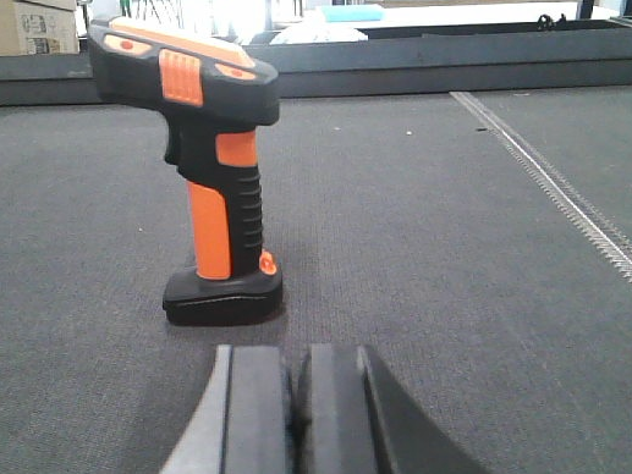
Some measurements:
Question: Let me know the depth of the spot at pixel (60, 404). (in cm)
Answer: 32.6 cm

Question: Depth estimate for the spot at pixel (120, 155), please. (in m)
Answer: 0.721 m

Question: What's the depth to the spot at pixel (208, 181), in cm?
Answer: 35.5 cm

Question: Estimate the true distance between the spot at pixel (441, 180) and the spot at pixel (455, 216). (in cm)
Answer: 9.0 cm

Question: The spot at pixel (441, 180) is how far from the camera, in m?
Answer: 0.617 m

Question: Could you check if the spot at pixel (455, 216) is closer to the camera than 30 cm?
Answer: no

